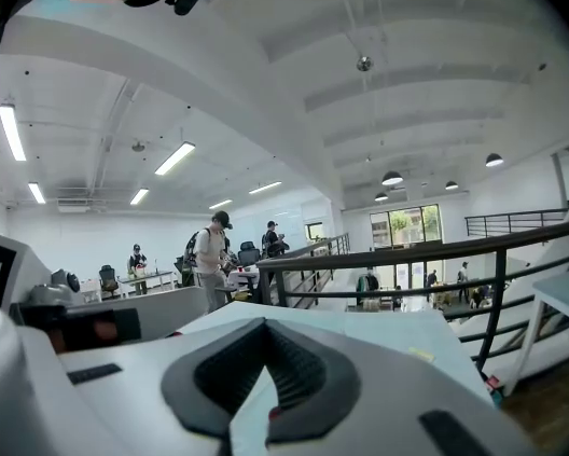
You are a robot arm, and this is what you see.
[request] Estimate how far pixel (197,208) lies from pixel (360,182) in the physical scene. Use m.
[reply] They're about 6.425 m apart.
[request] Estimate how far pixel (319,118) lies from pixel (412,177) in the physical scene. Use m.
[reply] They're about 4.392 m apart.
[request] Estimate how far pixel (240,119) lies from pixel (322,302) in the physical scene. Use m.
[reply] They're about 2.542 m apart.
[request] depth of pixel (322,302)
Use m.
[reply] The camera is 2.365 m from pixel (322,302).
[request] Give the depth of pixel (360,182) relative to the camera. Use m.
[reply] 5.974 m, roughly.
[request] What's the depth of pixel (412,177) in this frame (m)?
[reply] Pixel (412,177) sits about 5.161 m away.
